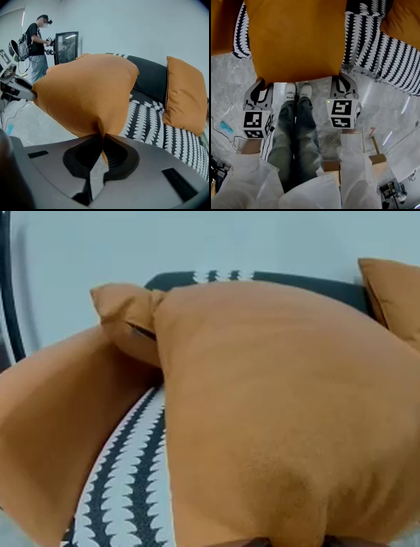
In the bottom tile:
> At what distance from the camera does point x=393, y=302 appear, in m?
0.499 metres
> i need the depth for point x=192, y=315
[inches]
9.7 inches
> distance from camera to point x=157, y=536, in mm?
227 millimetres
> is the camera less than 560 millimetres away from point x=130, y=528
Yes
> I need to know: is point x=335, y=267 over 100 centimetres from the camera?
No
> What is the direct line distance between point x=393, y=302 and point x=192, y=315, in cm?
62.3 centimetres
